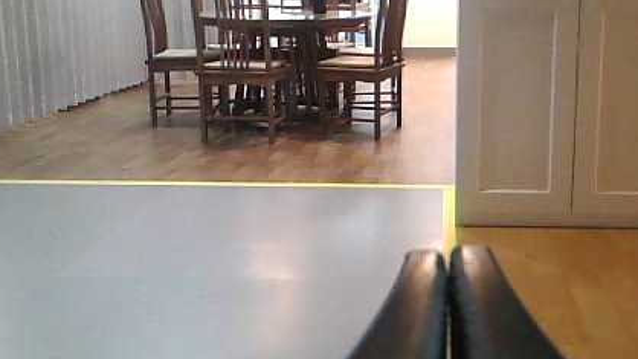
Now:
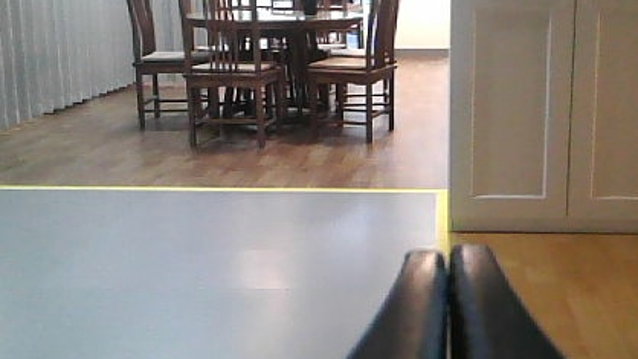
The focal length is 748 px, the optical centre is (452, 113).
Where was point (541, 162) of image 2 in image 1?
[545, 158]
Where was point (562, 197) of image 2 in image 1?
[566, 193]
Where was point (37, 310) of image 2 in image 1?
[57, 300]
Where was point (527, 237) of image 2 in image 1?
[532, 231]
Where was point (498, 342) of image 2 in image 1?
on the gripper
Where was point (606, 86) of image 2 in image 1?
[610, 84]
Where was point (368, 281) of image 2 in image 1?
[377, 273]
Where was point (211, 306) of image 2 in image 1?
[225, 296]
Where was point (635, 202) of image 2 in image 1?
out of view
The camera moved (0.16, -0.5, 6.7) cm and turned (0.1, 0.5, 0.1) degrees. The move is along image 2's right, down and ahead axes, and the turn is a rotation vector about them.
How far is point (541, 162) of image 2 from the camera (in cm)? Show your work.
Match in image 1: (545, 158)
Lens distortion: small
With the camera's turn undone = (545, 158) rotated by (-0.1, -0.5, -0.1) degrees = (538, 159)
Parallax in x = 538 - 541 = -3 px, too small to triangulate
Depth ≈ 273.6 cm
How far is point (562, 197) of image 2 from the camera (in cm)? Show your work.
Match in image 1: (566, 193)
Lens distortion: small
With the camera's turn undone = (566, 193) rotated by (-0.1, -0.5, -0.1) degrees = (559, 194)
Parallax in x = 559 - 562 = -3 px, too small to triangulate
Depth ≈ 276.3 cm
